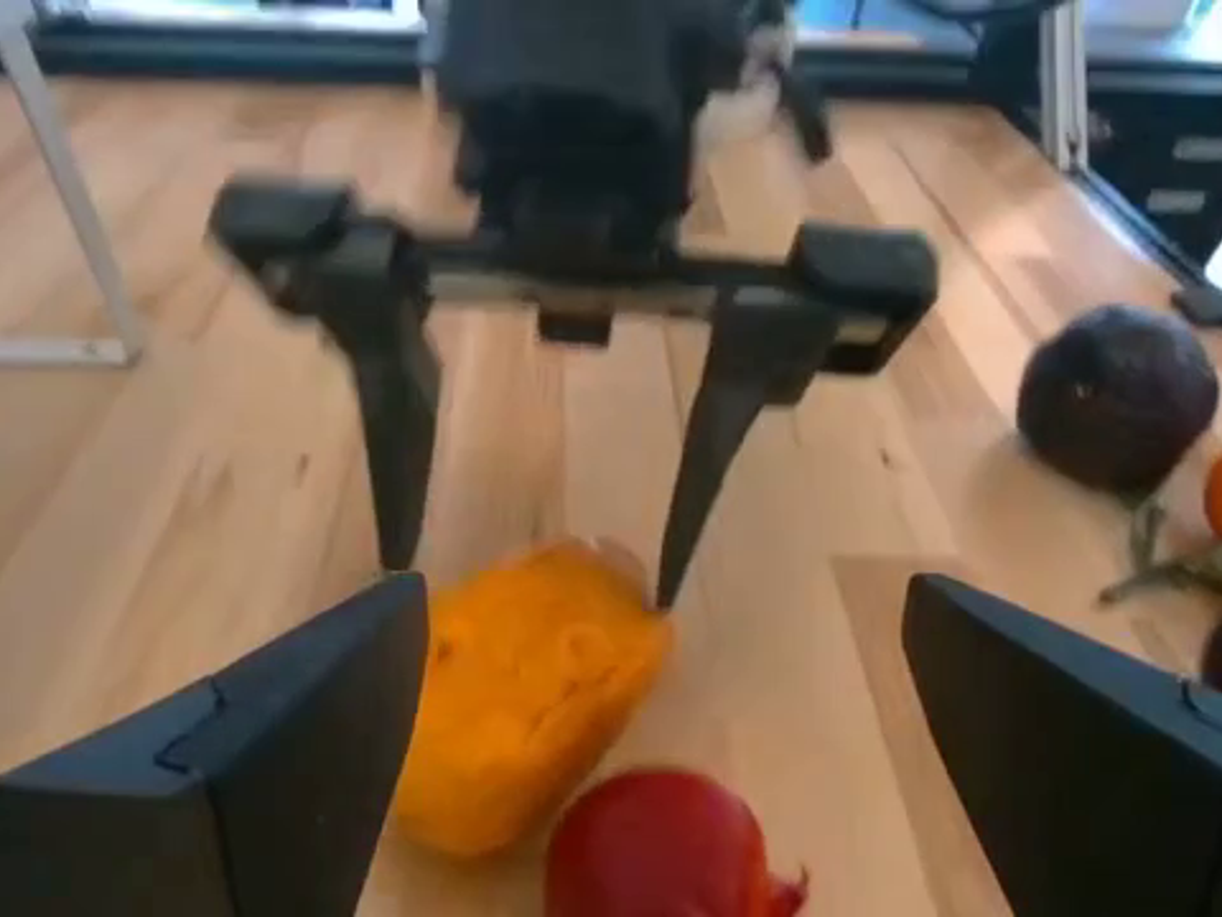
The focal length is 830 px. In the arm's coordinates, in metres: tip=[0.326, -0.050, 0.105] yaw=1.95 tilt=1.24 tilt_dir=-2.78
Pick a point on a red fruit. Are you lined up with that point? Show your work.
Red fruit: at (653, 841)
Going straight down, the gripper lands at: (647, 881)
Error right in the picture ~ 0.001 m
Error up in the picture ~ 0.007 m
Picture right, in the arm's axes = (cos(yaw), sin(yaw)) = (cos(1.95), sin(1.95)) = (-0.370, 0.929)
Picture up, in the arm's axes = (-sin(yaw), cos(yaw)) = (-0.929, -0.370)
Move = error right * picture right + error up * picture up = 0.001 * (-0.370, 0.929) + 0.007 * (-0.929, -0.370) = (-0.007, -0.002) m
Target = tip + move = (0.326, -0.050) + (-0.007, -0.002) = (0.319, -0.052) m
Distance to move = sqrt((-0.007)**2 + (-0.002)**2) = 0.007 m
Lined up (within 0.02 m)? 0.007 < 0.02, so yes
